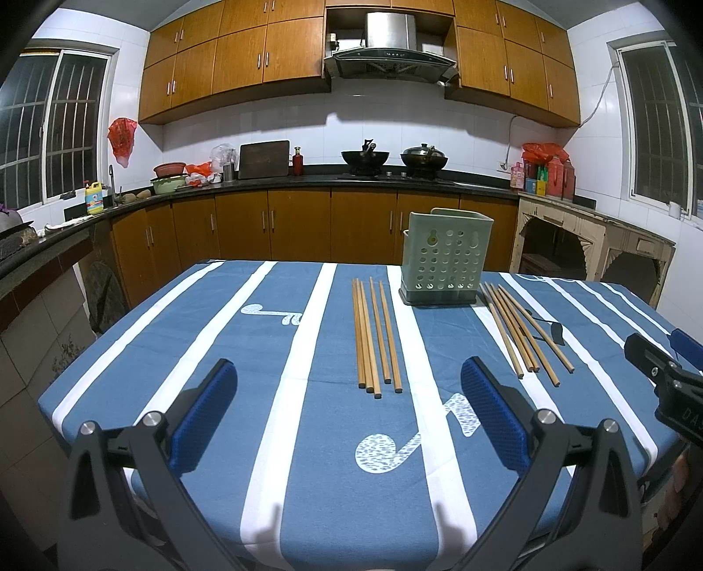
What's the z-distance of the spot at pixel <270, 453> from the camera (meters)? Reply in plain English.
The spot at pixel <270, 453> sits 0.179 m from the camera.
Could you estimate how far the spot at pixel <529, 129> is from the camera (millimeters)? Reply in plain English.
The spot at pixel <529, 129> sits 1647 mm from the camera.
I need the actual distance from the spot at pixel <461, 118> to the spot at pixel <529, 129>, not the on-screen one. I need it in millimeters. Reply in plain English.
Going straight from the spot at pixel <461, 118> to the spot at pixel <529, 129> covers 668 mm.
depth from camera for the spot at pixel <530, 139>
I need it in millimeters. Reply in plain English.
Along the camera's viewing axis, the spot at pixel <530, 139> is 1682 mm out.
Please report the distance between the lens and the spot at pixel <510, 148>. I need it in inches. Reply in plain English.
The z-distance from the camera to the spot at pixel <510, 148> is 68.6 in.
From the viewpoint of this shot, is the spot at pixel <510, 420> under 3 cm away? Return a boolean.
False
